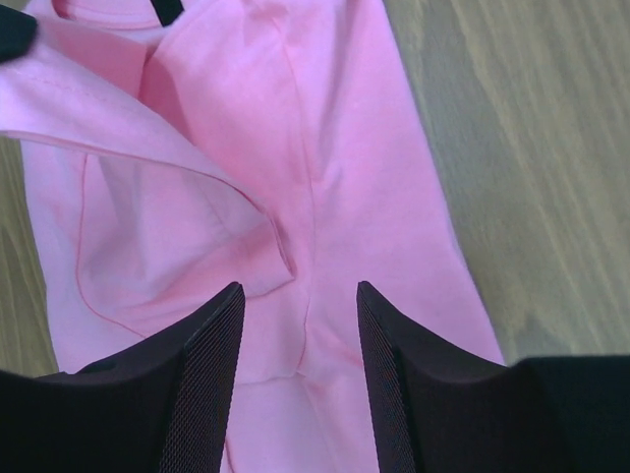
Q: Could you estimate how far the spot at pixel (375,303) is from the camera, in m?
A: Somewhere near 0.120m.
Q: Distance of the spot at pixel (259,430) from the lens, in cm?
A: Around 21.1cm.
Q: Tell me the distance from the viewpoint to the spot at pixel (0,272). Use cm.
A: The spot at pixel (0,272) sits about 25.4cm away.
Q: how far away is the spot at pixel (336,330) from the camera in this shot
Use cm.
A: Its depth is about 19.8cm.
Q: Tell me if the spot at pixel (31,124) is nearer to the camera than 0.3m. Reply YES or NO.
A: YES
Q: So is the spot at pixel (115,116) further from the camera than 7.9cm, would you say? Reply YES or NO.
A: YES
